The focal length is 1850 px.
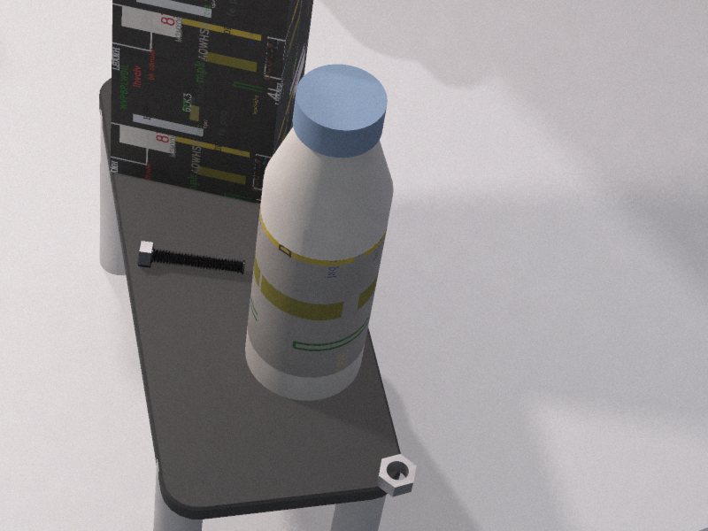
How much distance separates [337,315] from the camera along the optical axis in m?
0.659

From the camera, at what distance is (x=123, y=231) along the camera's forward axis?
2.427 feet

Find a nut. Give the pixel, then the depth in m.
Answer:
[397,466], 0.680 m

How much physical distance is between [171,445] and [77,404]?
13.8cm

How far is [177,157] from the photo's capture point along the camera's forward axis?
74.3 centimetres

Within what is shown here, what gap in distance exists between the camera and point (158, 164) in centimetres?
74.9

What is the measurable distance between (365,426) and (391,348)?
153mm

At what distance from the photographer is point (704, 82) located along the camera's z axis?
0.977 meters

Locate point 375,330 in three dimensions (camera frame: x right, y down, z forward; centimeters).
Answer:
(1.0, 3.0, 84.9)

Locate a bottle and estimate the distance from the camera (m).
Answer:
[320,237], 0.624 m

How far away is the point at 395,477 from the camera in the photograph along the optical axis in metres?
0.681

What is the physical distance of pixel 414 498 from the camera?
2.605 feet

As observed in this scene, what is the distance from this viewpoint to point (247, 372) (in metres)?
0.703

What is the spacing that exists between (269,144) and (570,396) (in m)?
0.201

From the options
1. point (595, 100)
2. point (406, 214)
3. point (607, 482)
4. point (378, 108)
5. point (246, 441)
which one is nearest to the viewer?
point (378, 108)

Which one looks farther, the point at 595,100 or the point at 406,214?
the point at 595,100

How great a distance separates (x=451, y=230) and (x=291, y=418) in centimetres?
22.5

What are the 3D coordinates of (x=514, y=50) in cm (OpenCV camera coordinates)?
(8.5, -11.3, 97.7)

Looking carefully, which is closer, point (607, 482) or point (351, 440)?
point (351, 440)
